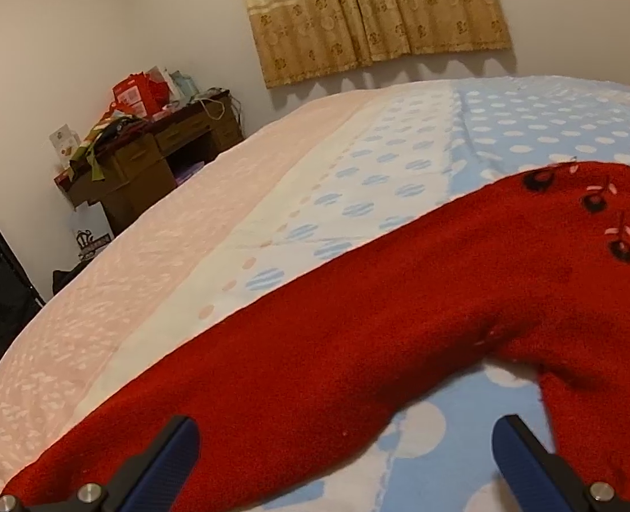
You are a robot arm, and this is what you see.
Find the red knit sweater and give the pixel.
<610, 292>
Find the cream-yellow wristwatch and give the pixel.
I don't see a cream-yellow wristwatch.
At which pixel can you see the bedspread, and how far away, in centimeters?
<401, 168>, 39 centimetres
